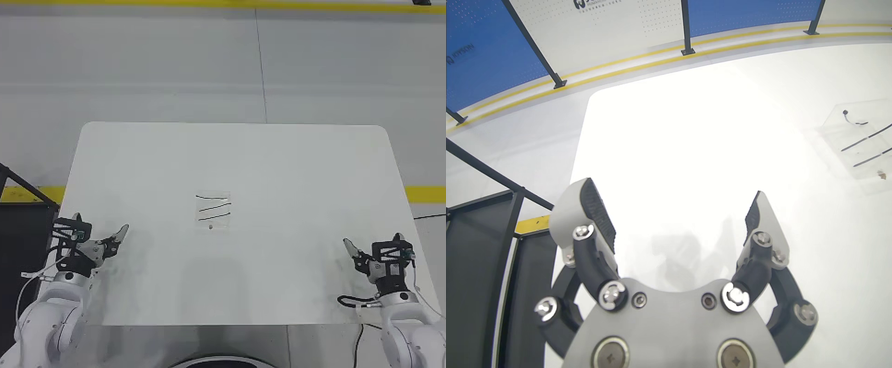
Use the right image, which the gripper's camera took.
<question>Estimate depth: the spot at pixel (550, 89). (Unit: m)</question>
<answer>1.909</answer>
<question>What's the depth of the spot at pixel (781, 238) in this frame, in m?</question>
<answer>0.088</answer>
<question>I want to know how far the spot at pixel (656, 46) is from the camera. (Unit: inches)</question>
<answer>69.4</answer>
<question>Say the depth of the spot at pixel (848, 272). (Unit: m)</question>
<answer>0.146</answer>
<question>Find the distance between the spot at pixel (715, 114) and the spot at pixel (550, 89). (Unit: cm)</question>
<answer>245.9</answer>
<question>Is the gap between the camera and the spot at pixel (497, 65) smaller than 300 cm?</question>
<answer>Yes.</answer>
